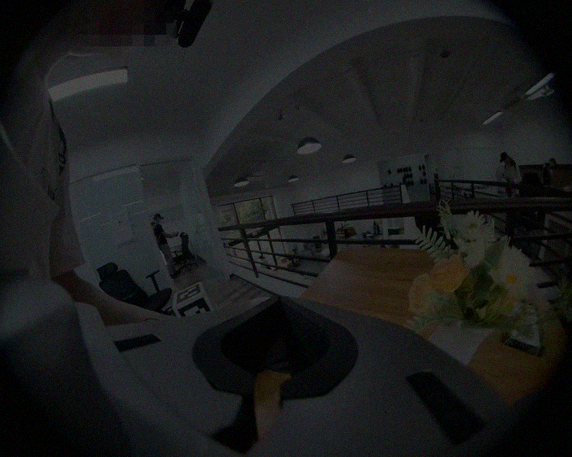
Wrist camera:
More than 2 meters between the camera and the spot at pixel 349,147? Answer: Yep
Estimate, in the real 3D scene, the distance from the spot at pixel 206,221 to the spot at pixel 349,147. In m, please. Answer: 6.18 meters
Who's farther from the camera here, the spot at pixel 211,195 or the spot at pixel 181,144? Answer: The spot at pixel 211,195
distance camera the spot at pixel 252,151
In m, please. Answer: 4.57 meters
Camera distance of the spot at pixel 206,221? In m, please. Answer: 2.17 meters
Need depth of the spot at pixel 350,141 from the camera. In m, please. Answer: 4.97 meters
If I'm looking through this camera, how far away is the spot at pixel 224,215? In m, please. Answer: 5.98 meters
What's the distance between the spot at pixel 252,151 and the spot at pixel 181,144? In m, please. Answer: 3.15 meters
